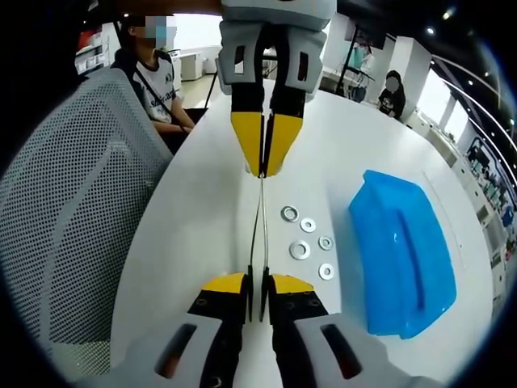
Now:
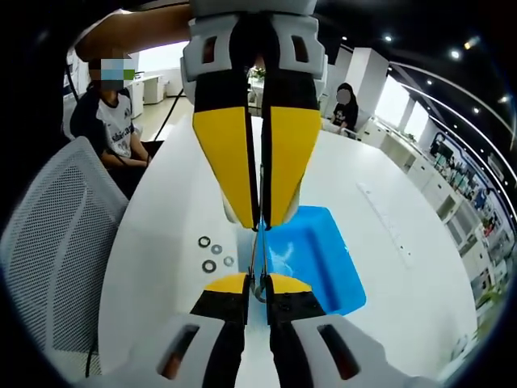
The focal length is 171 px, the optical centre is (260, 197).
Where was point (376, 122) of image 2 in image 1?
[419, 115]
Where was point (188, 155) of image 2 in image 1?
hidden
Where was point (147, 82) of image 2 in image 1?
[184, 58]
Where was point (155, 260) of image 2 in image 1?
[212, 237]
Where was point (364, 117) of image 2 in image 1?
[409, 109]
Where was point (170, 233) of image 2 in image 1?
[236, 197]
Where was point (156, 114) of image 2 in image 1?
[194, 89]
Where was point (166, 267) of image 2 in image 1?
[230, 248]
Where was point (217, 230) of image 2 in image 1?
[305, 199]
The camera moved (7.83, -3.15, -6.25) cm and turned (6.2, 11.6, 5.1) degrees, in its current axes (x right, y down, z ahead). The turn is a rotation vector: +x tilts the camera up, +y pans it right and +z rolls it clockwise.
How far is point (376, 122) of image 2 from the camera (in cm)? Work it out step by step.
Match in image 1: (419, 115)
Lens distortion: too large to triangulate
Depth: about 260.7 cm
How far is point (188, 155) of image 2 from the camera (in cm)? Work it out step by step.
Match in image 1: hidden, so can't triangulate
Depth: about 38.9 cm
